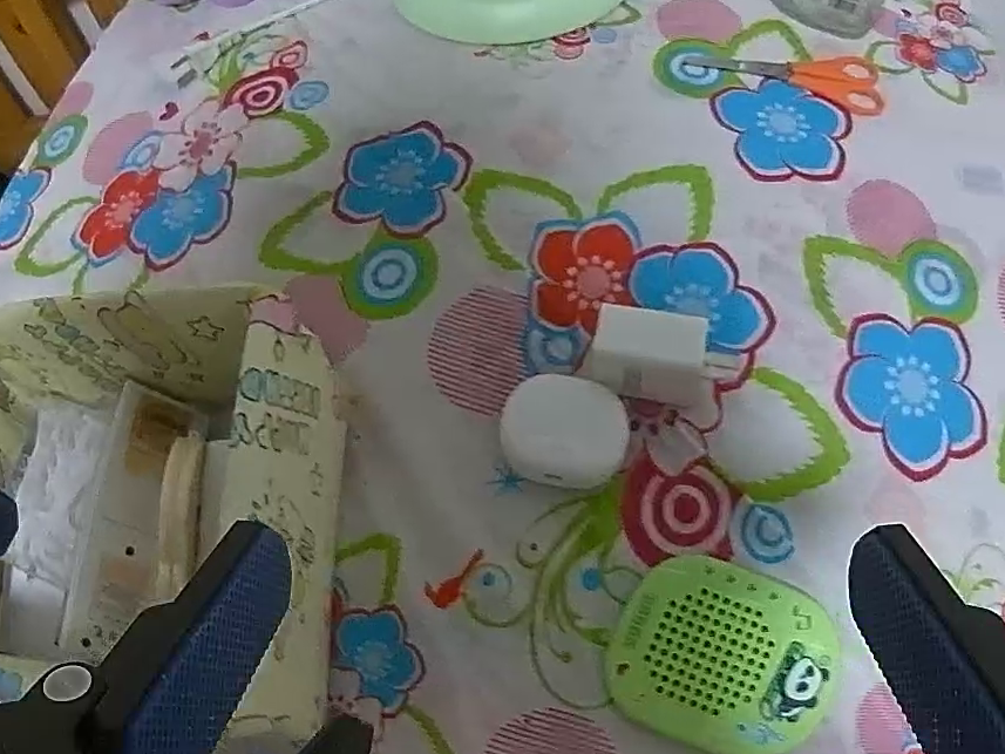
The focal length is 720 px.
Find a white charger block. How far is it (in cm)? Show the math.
Pixel: (651, 351)
Edge pixels: (591, 341), (710, 368)
Size in pixels = √((710 − 591)² + (368 − 341)²) = 122 px
Real size ≈ 4.9 cm
Depth = focal length × real size ÷ size in pixels = 720 × 4.9 ÷ 122 = 28.9 cm
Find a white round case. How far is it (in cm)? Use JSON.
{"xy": [563, 433], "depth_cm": 29.0}
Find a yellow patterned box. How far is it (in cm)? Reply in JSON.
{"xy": [287, 433], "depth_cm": 23.9}
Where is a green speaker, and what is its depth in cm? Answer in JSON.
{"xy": [721, 656], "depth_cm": 25.6}
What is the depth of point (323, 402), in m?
0.282
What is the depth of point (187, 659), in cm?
7.5
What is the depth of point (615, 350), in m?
0.290
